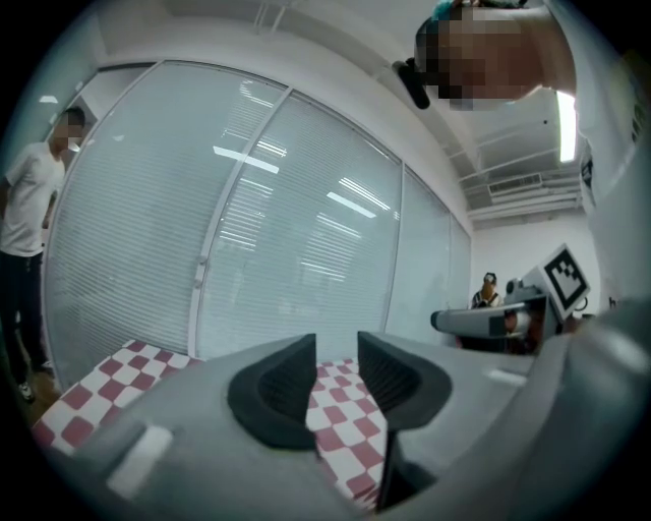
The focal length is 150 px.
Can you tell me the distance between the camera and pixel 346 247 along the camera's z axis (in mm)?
856

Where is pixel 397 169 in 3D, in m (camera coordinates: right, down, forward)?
(0.549, -0.770, 1.149)

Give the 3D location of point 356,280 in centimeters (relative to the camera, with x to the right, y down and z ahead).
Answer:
(13.7, 12.4, 88.0)

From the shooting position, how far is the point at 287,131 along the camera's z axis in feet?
2.280

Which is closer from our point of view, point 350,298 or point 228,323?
point 228,323

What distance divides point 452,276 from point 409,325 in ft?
3.422

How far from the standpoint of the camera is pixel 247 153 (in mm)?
583

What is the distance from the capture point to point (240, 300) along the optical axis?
581mm

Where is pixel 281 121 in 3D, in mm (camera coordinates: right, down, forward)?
(-294, -784, 674)

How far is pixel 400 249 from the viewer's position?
1.084 m

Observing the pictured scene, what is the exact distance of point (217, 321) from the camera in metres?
0.523

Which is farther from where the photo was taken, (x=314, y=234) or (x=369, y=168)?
(x=369, y=168)

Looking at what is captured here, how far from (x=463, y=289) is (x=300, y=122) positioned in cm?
278.3

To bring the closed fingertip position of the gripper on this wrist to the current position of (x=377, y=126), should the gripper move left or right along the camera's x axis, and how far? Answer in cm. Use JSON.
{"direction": "right", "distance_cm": 37.7}

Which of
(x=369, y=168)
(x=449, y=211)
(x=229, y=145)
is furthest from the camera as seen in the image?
(x=449, y=211)

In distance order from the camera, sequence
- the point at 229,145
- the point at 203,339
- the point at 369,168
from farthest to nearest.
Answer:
the point at 369,168
the point at 229,145
the point at 203,339

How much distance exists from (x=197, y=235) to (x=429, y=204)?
1.854 m

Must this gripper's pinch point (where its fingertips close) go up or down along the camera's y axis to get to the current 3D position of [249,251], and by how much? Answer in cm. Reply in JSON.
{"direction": "up", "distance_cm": 8.5}

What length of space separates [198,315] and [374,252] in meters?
0.978

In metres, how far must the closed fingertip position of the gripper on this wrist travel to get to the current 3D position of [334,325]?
0.749

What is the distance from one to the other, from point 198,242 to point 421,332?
1.730m

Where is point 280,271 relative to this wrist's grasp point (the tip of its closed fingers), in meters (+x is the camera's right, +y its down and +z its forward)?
(-0.248, 0.002, 0.565)

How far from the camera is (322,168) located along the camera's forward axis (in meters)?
0.804

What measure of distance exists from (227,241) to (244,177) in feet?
0.994

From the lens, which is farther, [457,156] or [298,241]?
[457,156]

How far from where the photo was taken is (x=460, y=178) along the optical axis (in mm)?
2048

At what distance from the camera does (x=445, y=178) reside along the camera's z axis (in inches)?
66.42
